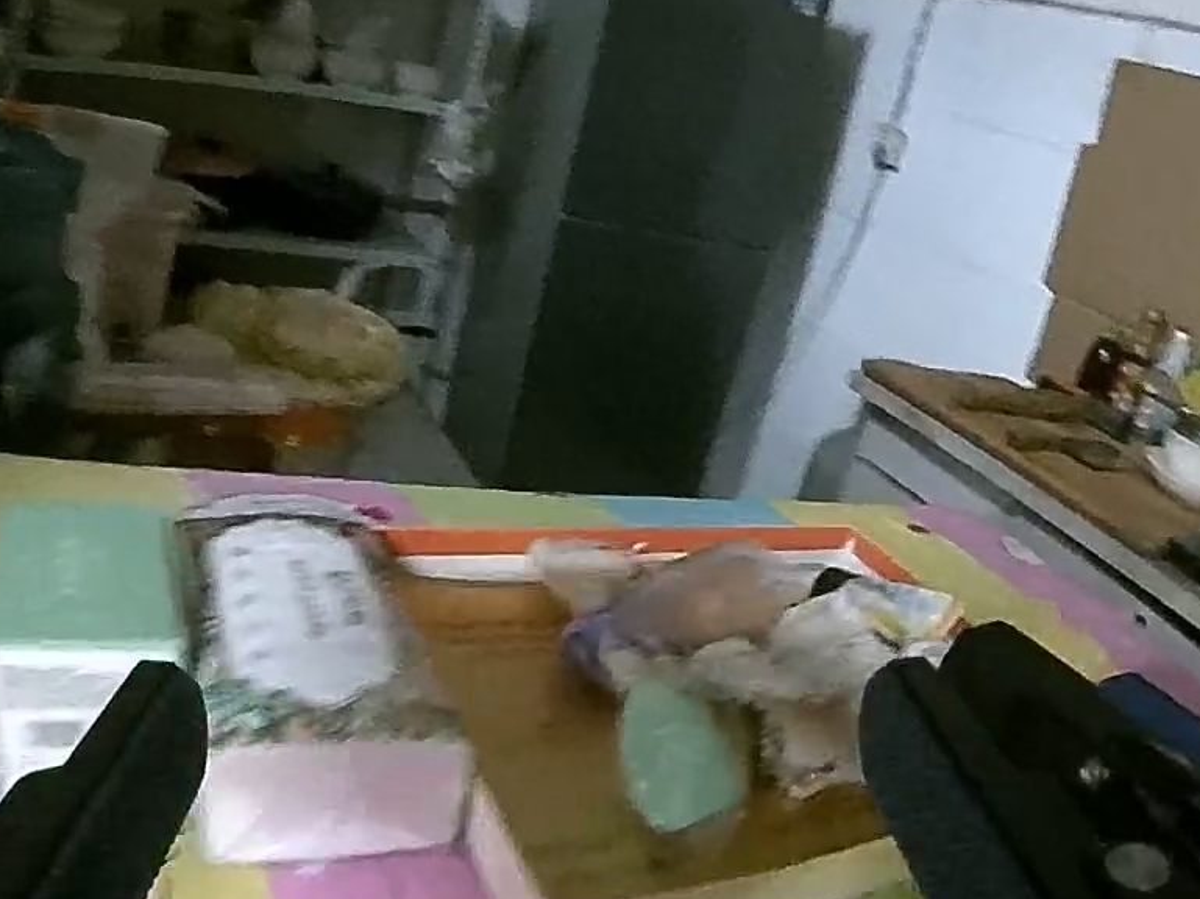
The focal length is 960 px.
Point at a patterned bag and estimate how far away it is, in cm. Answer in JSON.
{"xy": [301, 615], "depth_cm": 31.5}
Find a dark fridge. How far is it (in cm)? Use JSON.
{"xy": [673, 225], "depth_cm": 214.9}
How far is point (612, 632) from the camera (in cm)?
39.7
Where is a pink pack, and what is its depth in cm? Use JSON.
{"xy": [340, 803], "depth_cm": 27.6}
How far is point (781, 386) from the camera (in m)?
2.46
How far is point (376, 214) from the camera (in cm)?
218.0
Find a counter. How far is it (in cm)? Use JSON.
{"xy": [1057, 475], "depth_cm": 109.7}
